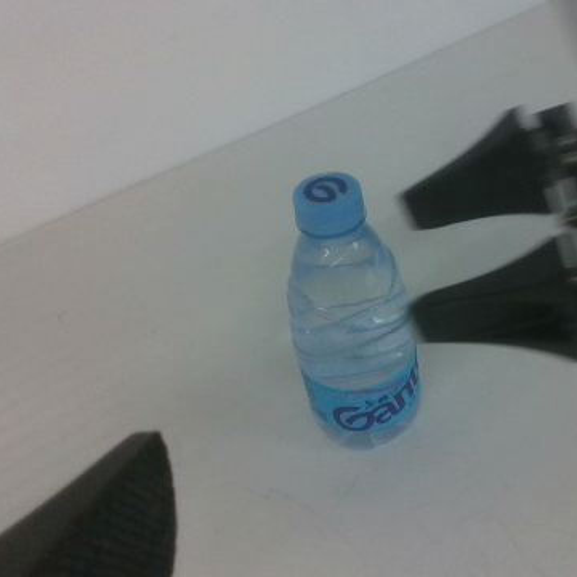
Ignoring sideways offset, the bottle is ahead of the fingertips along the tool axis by 220 millimetres.
